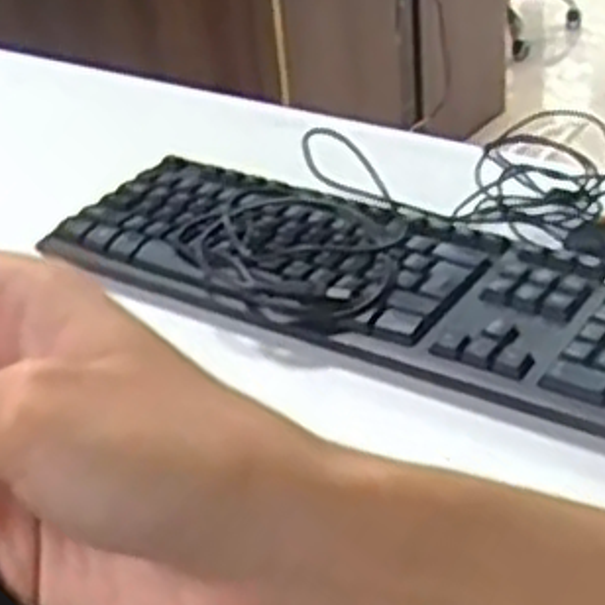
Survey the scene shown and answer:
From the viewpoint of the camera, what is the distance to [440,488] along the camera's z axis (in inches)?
10.45

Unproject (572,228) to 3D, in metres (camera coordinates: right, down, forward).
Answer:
(0.171, -0.047, 0.710)

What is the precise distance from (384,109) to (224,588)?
2.262m

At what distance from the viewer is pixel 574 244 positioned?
0.689 metres

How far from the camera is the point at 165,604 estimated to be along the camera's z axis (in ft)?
0.843

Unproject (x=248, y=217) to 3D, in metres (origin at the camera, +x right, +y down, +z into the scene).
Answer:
(-0.035, -0.057, 0.760)

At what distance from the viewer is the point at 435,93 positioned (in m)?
2.665

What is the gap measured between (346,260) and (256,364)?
84 mm

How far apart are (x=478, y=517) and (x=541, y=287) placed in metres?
0.395

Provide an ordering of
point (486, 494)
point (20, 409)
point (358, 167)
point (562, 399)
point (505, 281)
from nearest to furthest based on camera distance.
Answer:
point (20, 409)
point (486, 494)
point (562, 399)
point (505, 281)
point (358, 167)

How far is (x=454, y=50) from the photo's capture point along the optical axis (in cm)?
264.0

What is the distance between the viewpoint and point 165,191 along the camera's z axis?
0.807 m

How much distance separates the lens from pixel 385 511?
0.249 meters

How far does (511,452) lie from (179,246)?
10.28 inches

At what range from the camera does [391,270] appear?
672mm

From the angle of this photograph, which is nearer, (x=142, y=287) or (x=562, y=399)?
(x=562, y=399)

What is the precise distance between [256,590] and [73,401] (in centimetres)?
5.9

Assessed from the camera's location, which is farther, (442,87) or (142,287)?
(442,87)

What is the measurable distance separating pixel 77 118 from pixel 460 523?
0.866 m

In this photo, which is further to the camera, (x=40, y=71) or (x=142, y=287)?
(x=40, y=71)

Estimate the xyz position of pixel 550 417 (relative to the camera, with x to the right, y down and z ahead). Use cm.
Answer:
(12.6, 5.8, 57.0)

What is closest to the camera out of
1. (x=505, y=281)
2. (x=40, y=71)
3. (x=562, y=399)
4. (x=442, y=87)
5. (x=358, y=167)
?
(x=562, y=399)

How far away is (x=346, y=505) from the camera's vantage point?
245 mm
